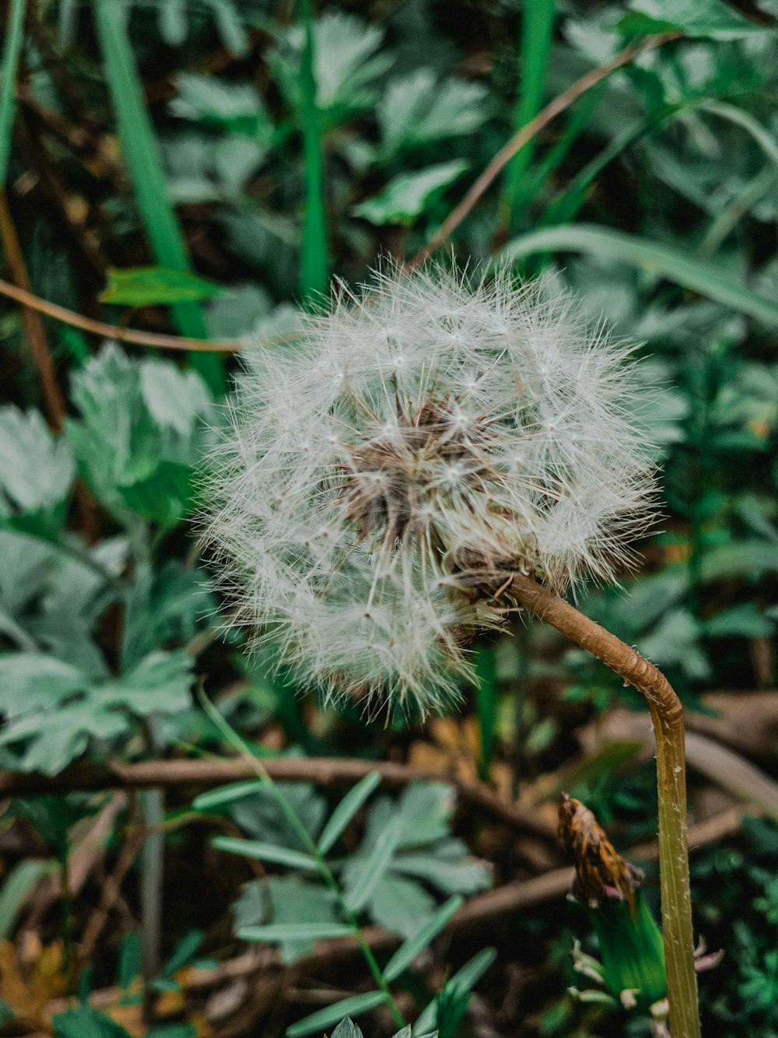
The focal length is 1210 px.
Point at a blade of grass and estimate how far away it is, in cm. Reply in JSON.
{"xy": [485, 706], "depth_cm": 18.2}
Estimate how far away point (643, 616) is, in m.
0.184
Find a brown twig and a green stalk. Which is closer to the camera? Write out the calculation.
Brown twig: at (530, 134), depth ≈ 17.8 cm
Green stalk: at (310, 848), depth ≈ 14.5 cm
Depths: 14.5 < 17.8
Closer to the camera: green stalk
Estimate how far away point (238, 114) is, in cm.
20.6
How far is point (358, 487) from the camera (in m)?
0.117
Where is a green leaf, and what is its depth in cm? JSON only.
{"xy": [155, 286], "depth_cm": 15.7}
